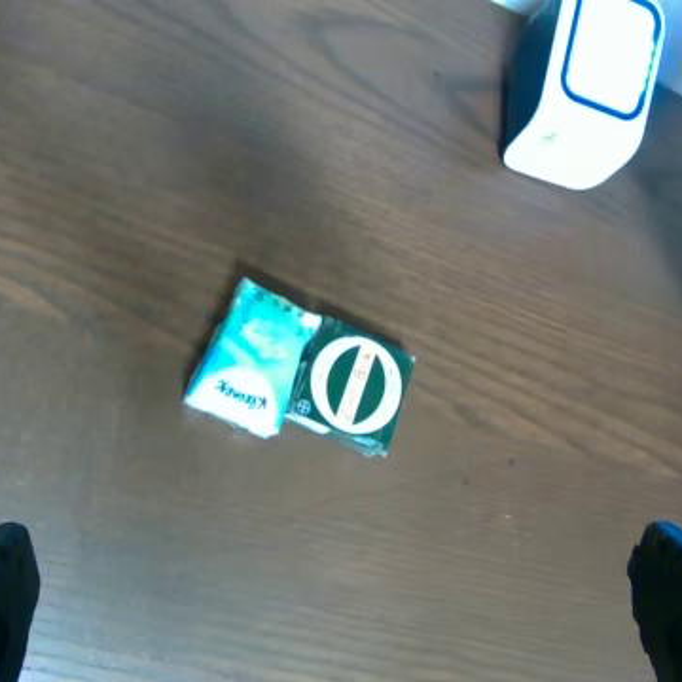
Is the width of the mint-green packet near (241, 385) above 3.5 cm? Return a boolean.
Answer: true
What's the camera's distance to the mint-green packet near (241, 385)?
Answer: It's 0.327 m away.
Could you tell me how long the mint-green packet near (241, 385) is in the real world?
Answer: 0.073 m or so.
